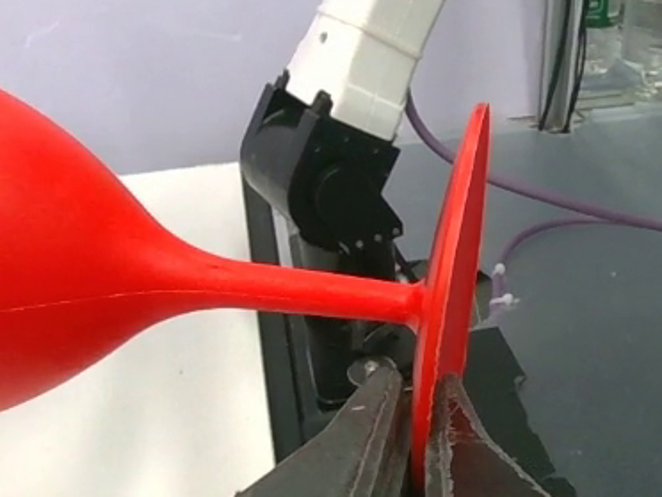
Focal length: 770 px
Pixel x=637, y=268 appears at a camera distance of 55.4 cm.
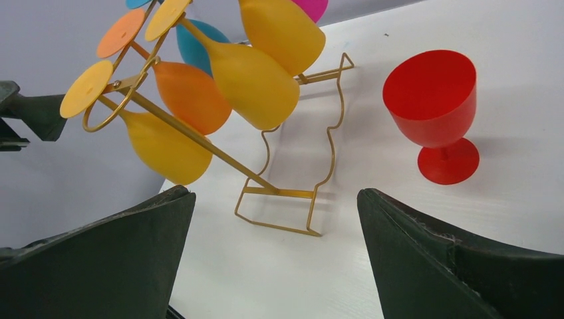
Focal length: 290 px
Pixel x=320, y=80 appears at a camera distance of 59.4 cm.
